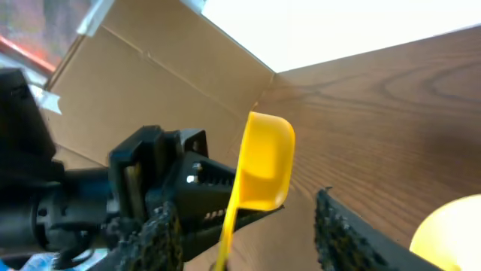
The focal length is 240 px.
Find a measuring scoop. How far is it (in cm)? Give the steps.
Pixel: (266, 155)
Edge pixels: (232, 190), (283, 201)
Size in pixels = √((283 − 232)² + (201 − 190)²) = 52 px
Real size ≈ 3.2 cm
Distance from the camera = focal length × real size ÷ size in pixels = 240 × 3.2 ÷ 52 = 14.8 cm
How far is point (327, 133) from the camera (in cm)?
51.2
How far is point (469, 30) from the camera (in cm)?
36.3
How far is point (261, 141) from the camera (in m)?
0.15
